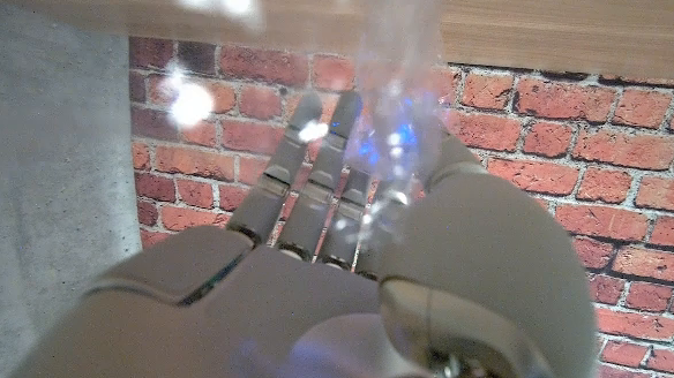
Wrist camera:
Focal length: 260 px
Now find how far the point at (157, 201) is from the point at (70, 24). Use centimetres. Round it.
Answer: 35 centimetres.
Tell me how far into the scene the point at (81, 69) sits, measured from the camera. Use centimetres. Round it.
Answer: 58 centimetres.
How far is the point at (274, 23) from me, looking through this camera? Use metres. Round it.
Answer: 0.41 metres.
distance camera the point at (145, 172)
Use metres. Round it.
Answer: 0.65 metres.
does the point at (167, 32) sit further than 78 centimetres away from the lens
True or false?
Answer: False.
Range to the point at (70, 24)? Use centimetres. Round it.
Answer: 55 centimetres.
